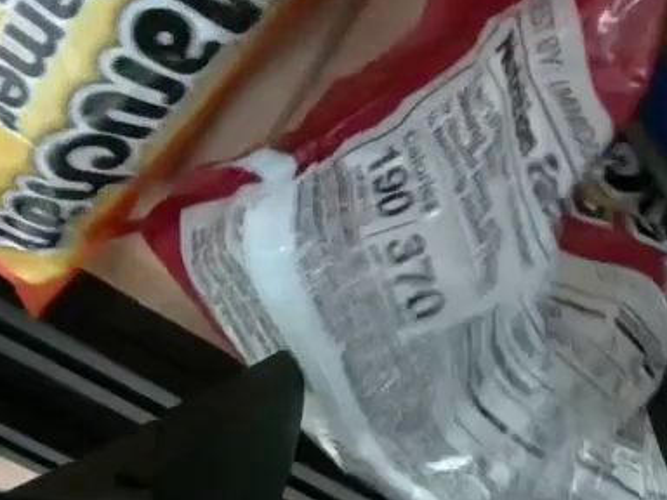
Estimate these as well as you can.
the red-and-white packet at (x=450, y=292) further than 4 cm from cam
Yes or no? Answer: yes
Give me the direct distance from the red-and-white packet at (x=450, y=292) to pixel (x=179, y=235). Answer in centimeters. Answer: Going straight from the red-and-white packet at (x=450, y=292) to pixel (x=179, y=235) covers 4.6 cm.
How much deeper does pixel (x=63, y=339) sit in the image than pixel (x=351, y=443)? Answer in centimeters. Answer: Taking pixel (x=351, y=443) as the reference, pixel (x=63, y=339) is farther away by 5.2 cm.
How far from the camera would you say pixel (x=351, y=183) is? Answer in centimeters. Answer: Pixel (x=351, y=183) lies at roughly 7.8 cm from the camera.
